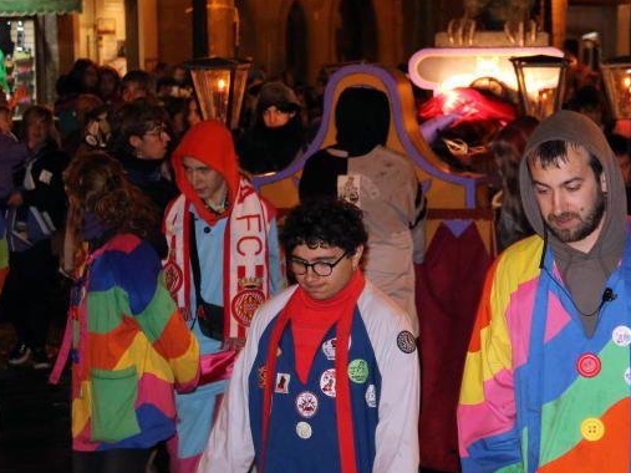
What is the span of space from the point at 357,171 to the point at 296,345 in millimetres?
2587

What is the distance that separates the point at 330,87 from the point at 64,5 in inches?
689

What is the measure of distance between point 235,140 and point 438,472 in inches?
149

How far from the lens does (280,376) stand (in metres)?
5.02

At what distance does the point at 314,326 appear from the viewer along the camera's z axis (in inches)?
197

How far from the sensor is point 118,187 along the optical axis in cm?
644

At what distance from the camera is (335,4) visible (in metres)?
36.0

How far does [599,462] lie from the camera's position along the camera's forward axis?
4134 millimetres

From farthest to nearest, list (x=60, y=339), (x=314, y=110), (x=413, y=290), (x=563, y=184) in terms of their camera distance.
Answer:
1. (x=314, y=110)
2. (x=60, y=339)
3. (x=413, y=290)
4. (x=563, y=184)

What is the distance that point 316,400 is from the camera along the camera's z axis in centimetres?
498

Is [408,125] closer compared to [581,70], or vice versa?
[408,125]

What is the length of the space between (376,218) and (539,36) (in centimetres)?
512

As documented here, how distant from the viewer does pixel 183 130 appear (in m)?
12.8

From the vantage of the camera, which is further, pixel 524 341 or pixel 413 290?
pixel 413 290

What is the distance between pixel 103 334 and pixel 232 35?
12.2 m

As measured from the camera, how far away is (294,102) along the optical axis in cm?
1123

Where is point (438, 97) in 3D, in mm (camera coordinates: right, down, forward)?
(845, -954, 11859)

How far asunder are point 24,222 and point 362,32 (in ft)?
89.6

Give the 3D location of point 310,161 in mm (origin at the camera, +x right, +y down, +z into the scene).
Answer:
(-22, -333, 7659)

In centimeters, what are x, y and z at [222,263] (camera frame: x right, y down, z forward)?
(-38, 11, 705)

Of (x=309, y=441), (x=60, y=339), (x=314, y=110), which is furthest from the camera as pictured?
(x=314, y=110)

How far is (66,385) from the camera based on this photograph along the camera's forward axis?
11.4 m

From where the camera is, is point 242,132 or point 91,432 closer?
point 91,432
